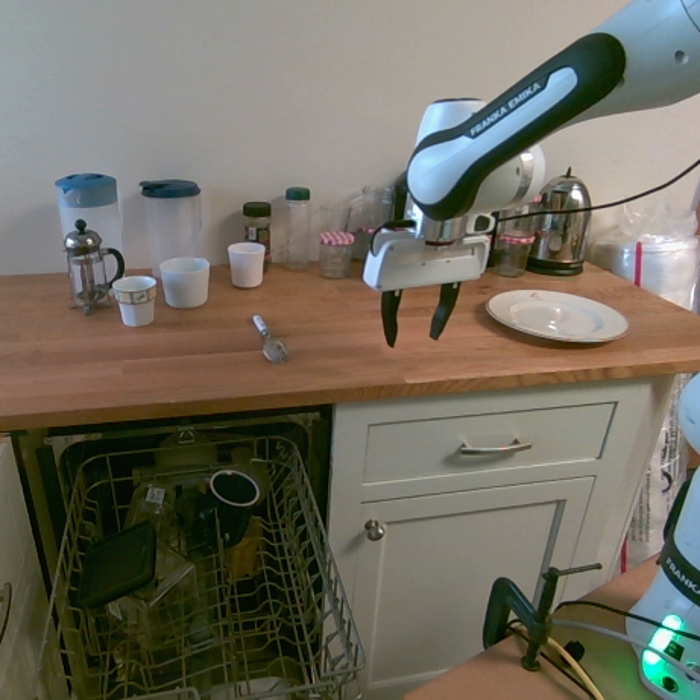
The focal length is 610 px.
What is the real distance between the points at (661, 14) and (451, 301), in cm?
46.1
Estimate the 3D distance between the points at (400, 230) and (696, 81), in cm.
36.3
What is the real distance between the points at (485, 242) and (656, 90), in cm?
34.4
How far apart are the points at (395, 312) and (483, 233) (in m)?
0.17
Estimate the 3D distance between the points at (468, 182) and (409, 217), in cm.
18.1
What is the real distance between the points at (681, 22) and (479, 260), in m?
0.42
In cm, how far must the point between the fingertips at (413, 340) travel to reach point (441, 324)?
4.9
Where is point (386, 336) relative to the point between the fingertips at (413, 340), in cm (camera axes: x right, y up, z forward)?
-4.6, 0.7, -1.9
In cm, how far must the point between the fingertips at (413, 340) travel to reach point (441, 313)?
5.9
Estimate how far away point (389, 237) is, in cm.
83.1
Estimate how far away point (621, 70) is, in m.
0.54
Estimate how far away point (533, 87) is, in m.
0.59
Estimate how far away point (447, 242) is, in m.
0.84
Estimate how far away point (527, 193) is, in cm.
72.9
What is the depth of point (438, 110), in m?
0.77
